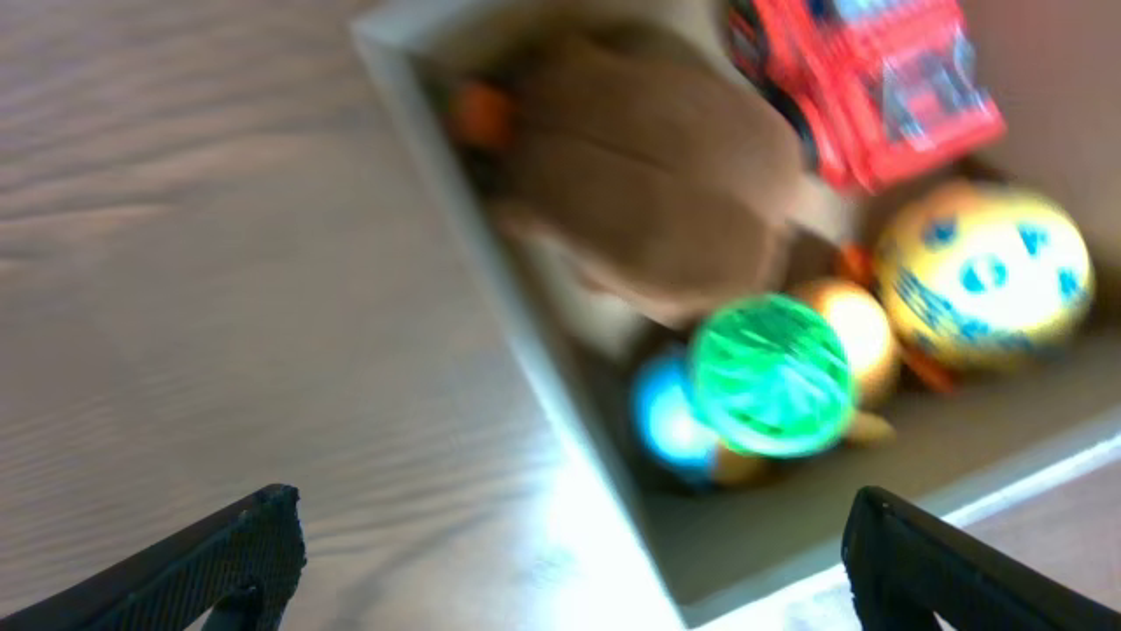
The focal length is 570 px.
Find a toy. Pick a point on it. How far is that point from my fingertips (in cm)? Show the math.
Where the fingertips would meet: pixel (560, 518), depth ~ 9.5 cm
Toy: pixel (983, 260), depth ~ 17.7 cm
Ahead = object depth - fingertip depth = 17.7 - 9.5 = 8.2 cm
Right of the fingertips ~ 13.2 cm
Down from the fingertips ~ -5.1 cm
Distance = sqrt(ahead**2 + right**2 + down**2) = sqrt(8.2**2 + 13.2**2 + (-5.1)**2) = 16.4 cm
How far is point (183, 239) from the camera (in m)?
0.255
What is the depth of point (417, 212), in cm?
25.1
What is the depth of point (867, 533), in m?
0.089
